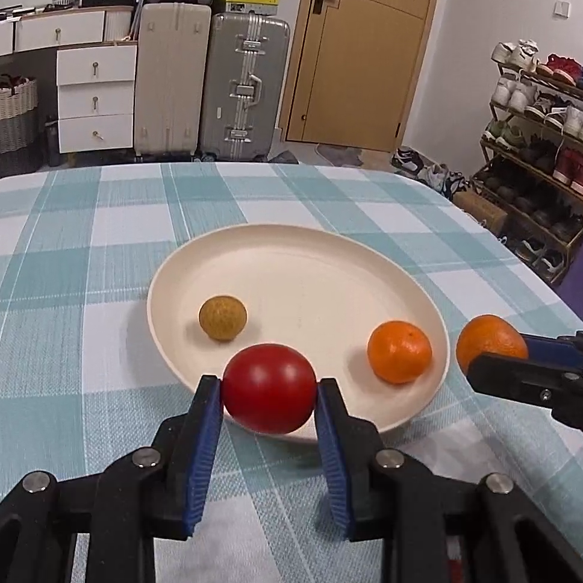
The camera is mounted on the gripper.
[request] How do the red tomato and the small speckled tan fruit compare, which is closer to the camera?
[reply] the red tomato
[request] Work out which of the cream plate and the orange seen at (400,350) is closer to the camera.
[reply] the orange
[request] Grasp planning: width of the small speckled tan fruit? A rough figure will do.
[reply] 3 centimetres
